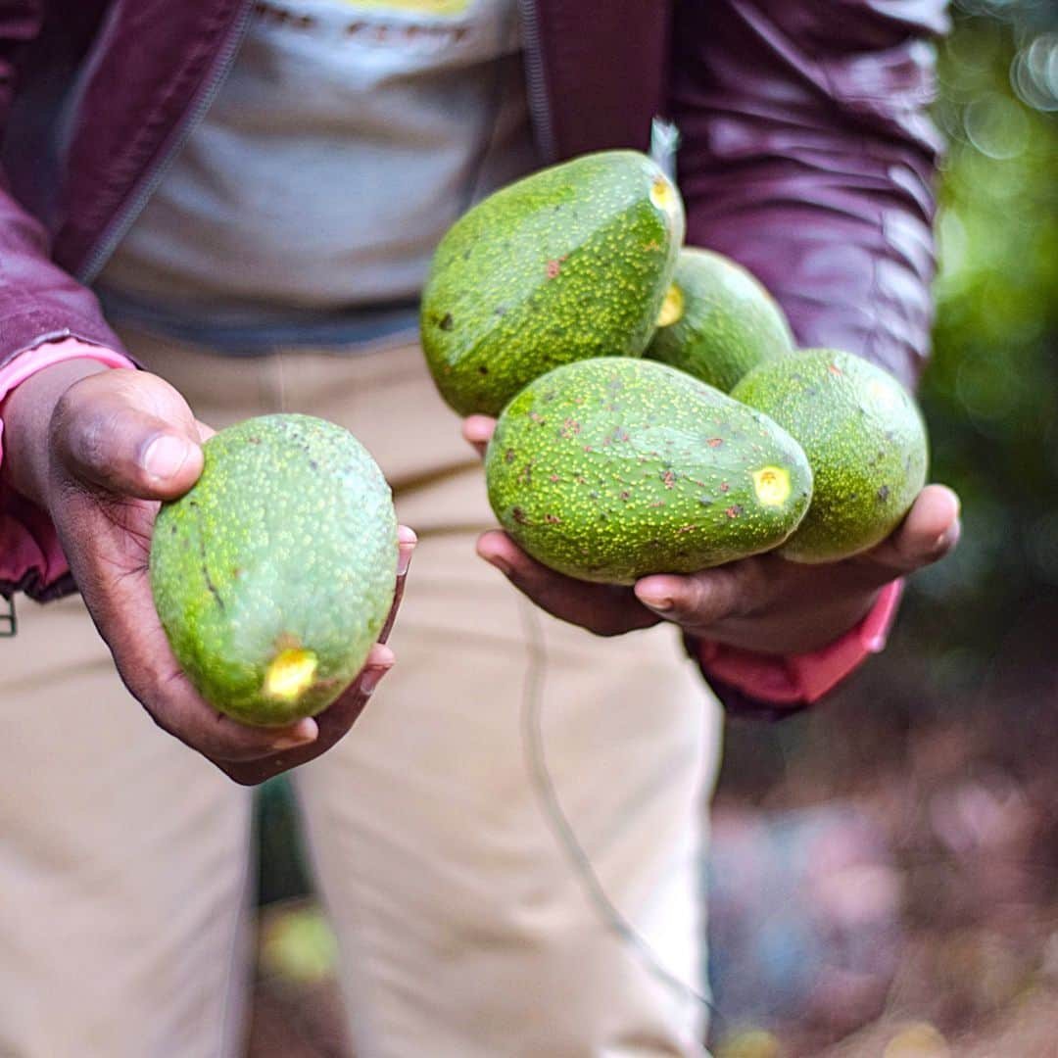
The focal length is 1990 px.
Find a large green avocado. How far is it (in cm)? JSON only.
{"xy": [642, 474], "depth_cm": 67.0}
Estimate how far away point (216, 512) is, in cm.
60.9
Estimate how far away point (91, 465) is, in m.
0.603
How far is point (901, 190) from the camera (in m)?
0.842
